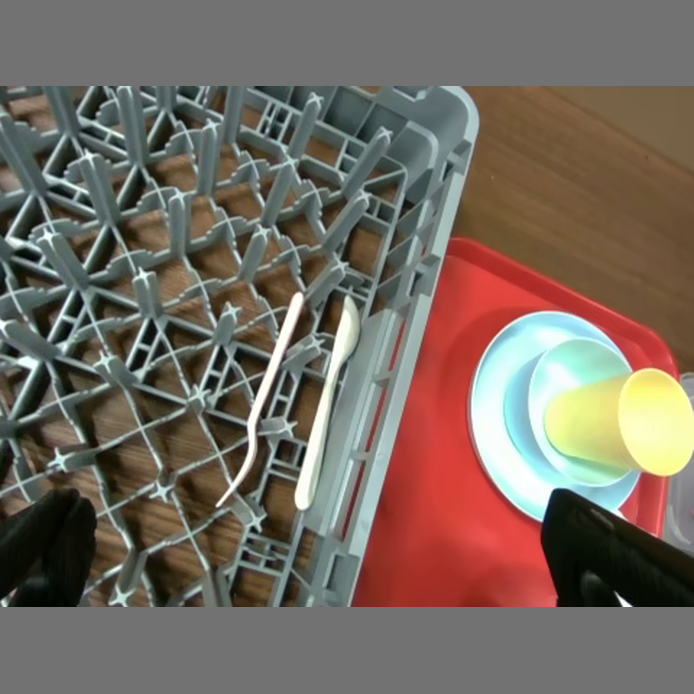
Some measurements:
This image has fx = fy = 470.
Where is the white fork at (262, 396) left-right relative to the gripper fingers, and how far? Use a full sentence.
The side-to-side move that centers the gripper on the white fork at (262, 396) is 39 mm to the left.

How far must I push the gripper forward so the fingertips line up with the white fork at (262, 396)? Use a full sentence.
The forward distance from the fingertips along the gripper's pointing direction to the white fork at (262, 396) is 210 mm.

